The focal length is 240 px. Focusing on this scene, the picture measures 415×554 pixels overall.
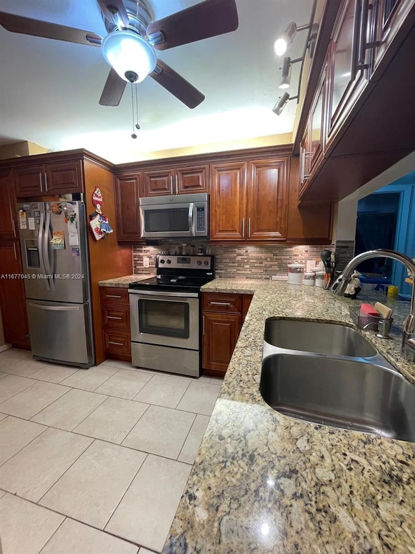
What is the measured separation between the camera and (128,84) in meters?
1.84

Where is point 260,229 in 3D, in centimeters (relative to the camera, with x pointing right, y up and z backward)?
(56, 50, -248)

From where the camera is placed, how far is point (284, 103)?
1457 mm

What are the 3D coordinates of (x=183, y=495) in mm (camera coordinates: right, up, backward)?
(-37, -345, -374)

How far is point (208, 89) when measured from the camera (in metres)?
1.87

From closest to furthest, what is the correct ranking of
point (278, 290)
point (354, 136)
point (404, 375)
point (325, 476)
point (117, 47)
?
point (325, 476) → point (404, 375) → point (354, 136) → point (117, 47) → point (278, 290)

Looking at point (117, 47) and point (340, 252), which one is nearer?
point (117, 47)

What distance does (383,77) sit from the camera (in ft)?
2.00

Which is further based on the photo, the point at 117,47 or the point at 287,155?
the point at 287,155

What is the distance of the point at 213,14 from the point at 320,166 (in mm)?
862

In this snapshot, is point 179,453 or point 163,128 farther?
point 163,128

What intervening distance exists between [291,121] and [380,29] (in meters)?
2.03

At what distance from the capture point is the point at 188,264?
286 cm

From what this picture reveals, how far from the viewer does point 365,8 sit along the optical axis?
593 millimetres

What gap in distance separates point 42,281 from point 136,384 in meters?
1.50

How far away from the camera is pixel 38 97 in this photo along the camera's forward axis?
200 cm

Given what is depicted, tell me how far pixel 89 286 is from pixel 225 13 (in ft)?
7.63

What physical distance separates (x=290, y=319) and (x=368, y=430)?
1.89 ft

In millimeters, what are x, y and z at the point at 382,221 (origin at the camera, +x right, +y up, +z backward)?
(1704, 535, -2295)

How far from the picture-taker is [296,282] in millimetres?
2416

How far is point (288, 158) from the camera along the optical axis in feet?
7.56

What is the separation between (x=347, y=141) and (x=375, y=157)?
0.32 metres

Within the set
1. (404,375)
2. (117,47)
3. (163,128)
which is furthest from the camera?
(163,128)
